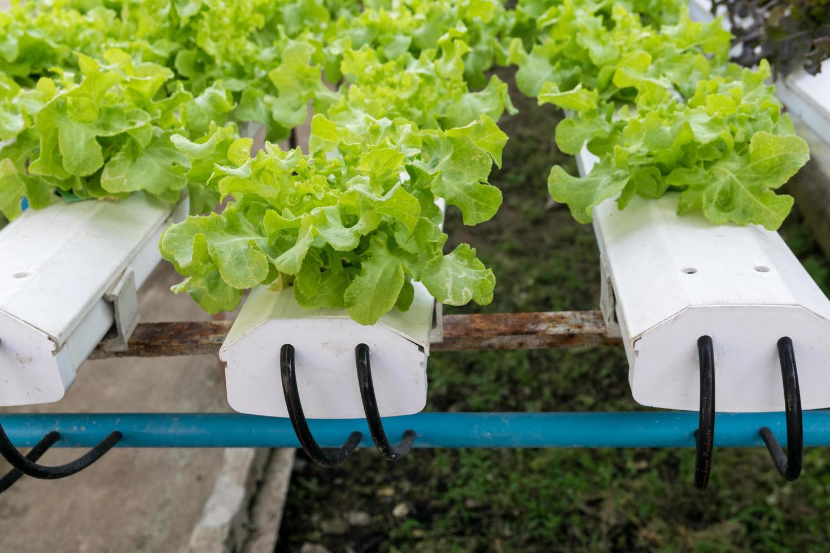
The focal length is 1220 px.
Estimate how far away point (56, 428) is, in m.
0.795
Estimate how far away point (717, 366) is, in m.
0.667
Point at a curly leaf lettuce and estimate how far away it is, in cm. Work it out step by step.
Location: (341, 216)
Endpoints: (159, 244), (501, 194)
Size in pixels = sqrt((501 - 159)^2 + (244 - 194)^2) = 346 px
True size ≈ 19.4 cm
Depth = focal length * true size / size in pixels = 1220 * 19.4 / 346 = 68.4 cm
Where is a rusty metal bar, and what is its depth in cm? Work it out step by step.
Location: (455, 336)
Endpoints: (90, 356), (616, 340)
Size in pixels = sqrt((616 - 90)^2 + (356 - 340)^2) = 526 px
True size ≈ 34.1 cm
Depth = focal length * true size / size in pixels = 1220 * 34.1 / 526 = 79.1 cm
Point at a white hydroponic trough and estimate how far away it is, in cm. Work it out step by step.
Location: (328, 356)
Endpoints: (221, 359), (440, 337)
Size in pixels = sqrt((440 - 221)^2 + (359 - 337)^2) = 220 px
True size ≈ 12.4 cm
Depth = focal length * true size / size in pixels = 1220 * 12.4 / 220 = 68.8 cm
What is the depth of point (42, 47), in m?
1.018
